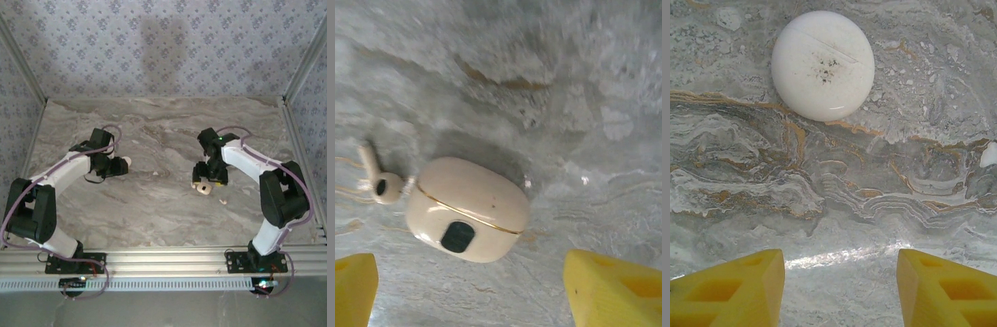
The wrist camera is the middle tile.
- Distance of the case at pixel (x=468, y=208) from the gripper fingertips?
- 24 millimetres
